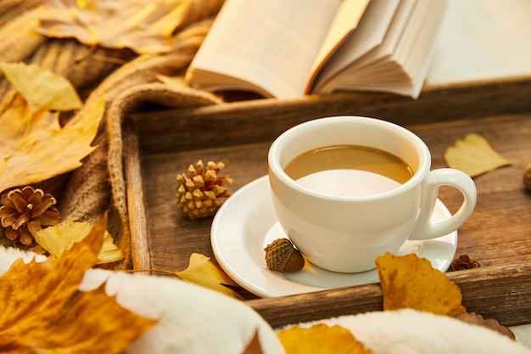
deeper of the white ceramic cup located at (363, 215) and the white saucer located at (263, 228): white saucer
true width of the acorn located at (283, 256) (centimeters): 2
the white ceramic cup located at (363, 215) width (centimeters): 12
the small pine cone on tray located at (202, 189) width (real) (centimeters): 4
the white saucer located at (263, 228) max extent (centimeters): 15
